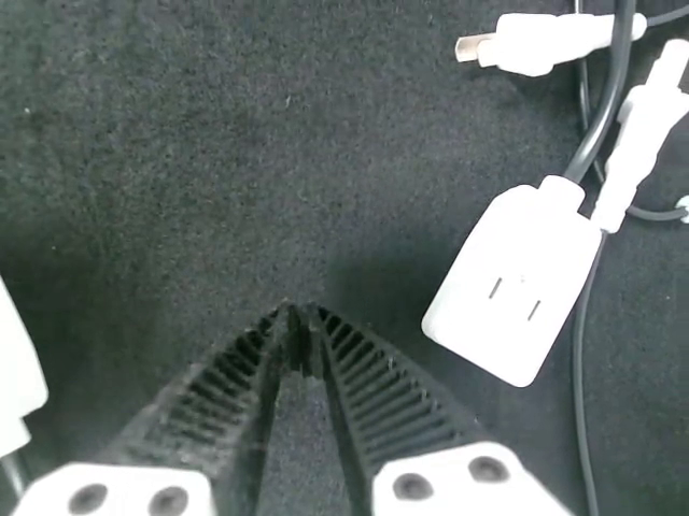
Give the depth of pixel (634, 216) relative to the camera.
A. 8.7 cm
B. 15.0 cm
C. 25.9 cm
B. 15.0 cm
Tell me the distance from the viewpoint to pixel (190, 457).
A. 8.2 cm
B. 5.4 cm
A. 8.2 cm
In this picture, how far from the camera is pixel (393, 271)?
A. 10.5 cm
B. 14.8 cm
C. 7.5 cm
B. 14.8 cm
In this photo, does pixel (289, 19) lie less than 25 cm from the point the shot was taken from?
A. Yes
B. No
A. Yes
